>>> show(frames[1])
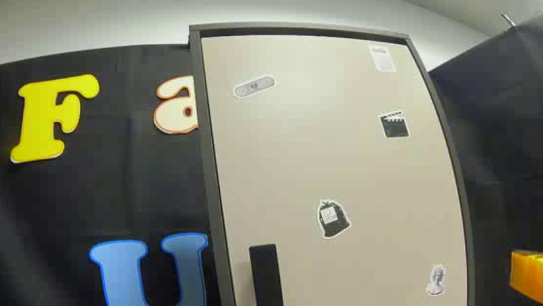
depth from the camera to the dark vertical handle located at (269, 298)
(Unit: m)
0.302 m
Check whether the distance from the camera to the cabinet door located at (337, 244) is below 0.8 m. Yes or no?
yes
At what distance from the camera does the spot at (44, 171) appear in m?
0.720 m
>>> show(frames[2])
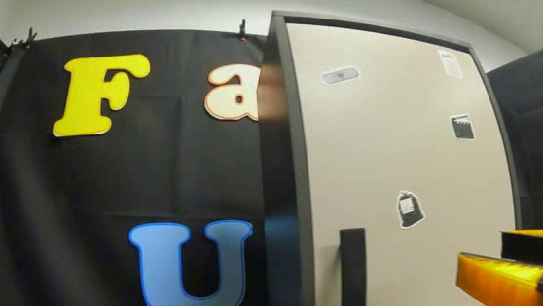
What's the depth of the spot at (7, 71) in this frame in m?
0.767 m
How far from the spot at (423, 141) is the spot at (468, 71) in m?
0.221 m
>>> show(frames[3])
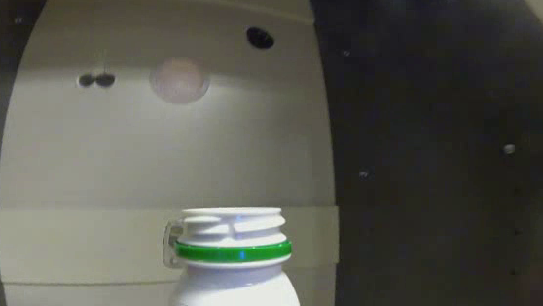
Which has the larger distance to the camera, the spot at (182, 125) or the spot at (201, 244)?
the spot at (182, 125)
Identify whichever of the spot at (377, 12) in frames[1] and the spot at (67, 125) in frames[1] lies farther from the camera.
the spot at (377, 12) in frames[1]
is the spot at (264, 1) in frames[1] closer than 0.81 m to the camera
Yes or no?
no
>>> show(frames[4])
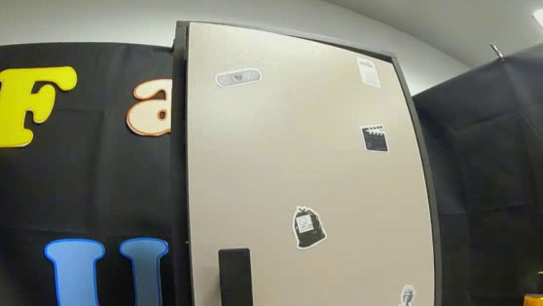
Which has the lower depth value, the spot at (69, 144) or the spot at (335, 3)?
the spot at (69, 144)
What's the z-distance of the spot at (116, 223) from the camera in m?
0.705 m
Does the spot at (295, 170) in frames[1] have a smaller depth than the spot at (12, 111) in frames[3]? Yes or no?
no
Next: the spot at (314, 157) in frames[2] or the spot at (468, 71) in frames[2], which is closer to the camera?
the spot at (314, 157) in frames[2]
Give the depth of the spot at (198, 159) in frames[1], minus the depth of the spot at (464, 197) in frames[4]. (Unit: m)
-0.263 m
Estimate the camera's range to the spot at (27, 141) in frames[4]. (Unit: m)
0.685 m
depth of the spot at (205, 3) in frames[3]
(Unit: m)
0.336 m
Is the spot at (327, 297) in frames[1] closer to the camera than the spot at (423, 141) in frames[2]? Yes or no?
yes
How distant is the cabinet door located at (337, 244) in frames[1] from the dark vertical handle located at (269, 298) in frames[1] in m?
0.112 m
